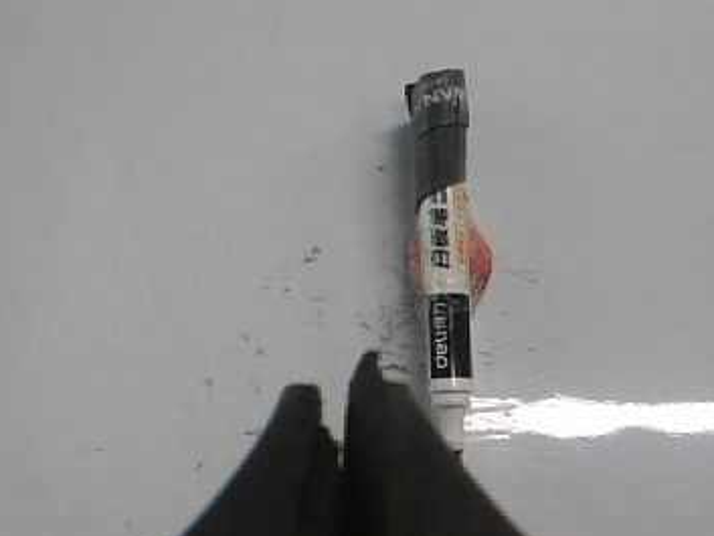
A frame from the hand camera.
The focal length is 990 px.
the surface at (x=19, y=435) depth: 35 centimeters
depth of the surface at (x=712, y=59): 37 centimeters
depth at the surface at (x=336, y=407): 35 centimeters
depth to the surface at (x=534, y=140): 37 centimeters
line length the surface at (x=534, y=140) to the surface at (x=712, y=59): 7 centimeters
